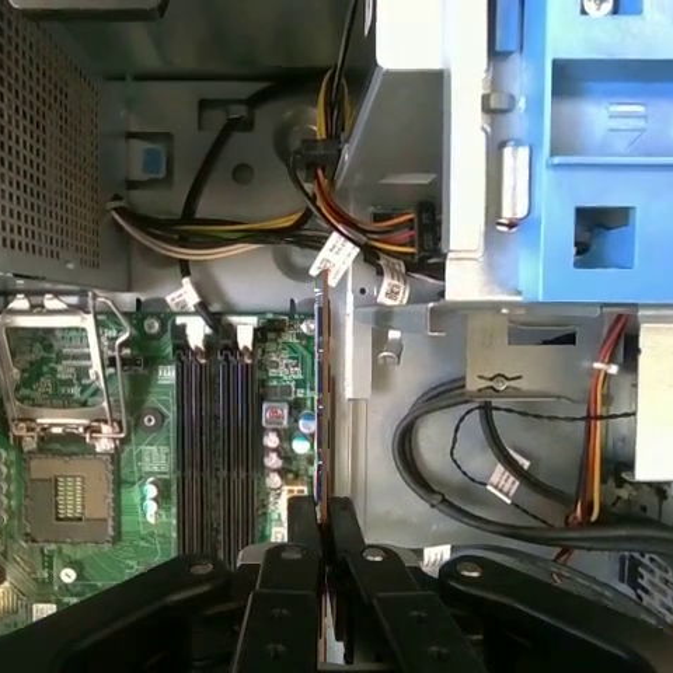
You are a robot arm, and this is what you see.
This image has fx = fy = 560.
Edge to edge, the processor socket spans 0.040 meters.
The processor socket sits 0.256 meters from the camera.
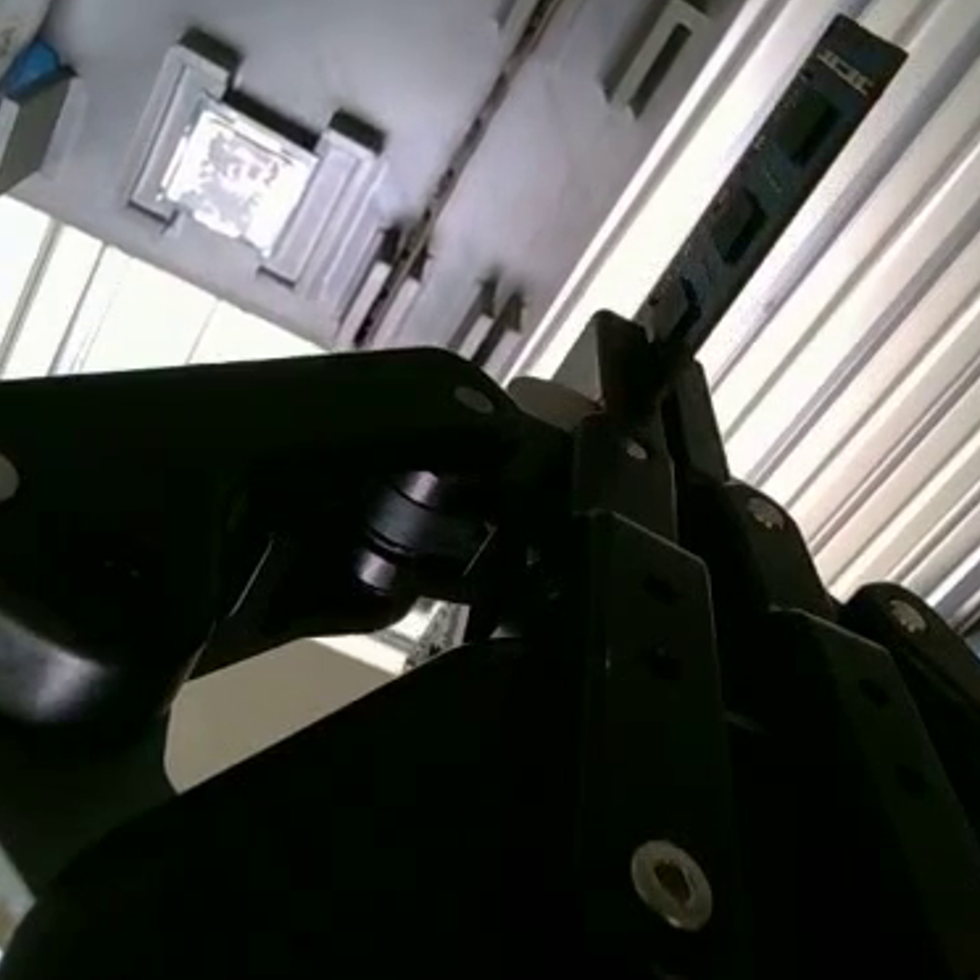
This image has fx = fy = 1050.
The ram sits 0.136 meters from the camera.
